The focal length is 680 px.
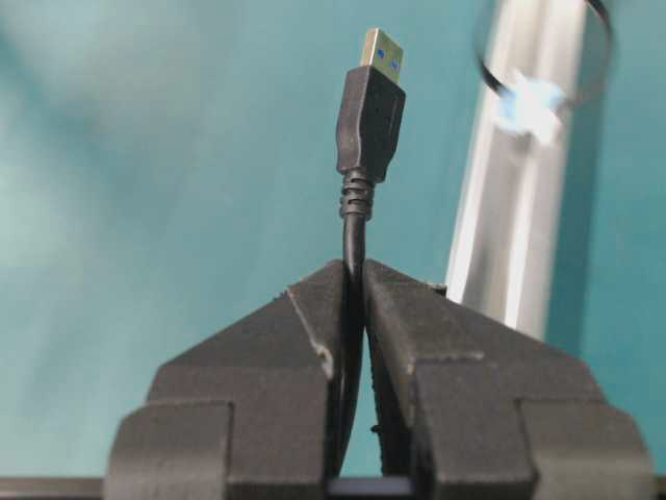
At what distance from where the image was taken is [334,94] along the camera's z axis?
295 millimetres

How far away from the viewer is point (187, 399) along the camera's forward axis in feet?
0.238

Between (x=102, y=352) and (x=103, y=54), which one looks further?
(x=103, y=54)

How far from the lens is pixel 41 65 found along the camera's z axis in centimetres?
31.1

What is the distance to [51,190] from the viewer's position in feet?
0.928

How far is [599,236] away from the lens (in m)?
0.257

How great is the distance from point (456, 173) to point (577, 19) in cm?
8.2

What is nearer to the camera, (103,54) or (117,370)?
(117,370)

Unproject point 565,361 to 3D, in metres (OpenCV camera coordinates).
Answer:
(0.028, 0.012, 0.080)

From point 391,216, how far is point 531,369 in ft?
0.626

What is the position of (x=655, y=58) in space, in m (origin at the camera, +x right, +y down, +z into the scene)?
(0.139, -0.085, 0.287)

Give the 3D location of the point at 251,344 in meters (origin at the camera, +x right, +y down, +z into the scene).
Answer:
(-0.010, 0.011, 0.088)

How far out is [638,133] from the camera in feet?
0.892

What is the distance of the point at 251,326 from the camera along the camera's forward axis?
0.323 ft

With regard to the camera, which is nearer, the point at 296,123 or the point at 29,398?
the point at 29,398

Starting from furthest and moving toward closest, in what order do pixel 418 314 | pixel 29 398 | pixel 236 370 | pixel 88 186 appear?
pixel 88 186
pixel 29 398
pixel 418 314
pixel 236 370

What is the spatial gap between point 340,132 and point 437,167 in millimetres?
117

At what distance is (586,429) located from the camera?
0.069 metres

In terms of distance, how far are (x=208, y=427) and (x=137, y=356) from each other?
19.2 cm

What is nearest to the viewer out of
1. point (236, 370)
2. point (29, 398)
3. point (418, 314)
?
point (236, 370)

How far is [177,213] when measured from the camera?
274 millimetres

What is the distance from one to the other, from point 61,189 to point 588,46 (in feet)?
0.764

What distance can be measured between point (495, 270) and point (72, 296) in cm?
16.0
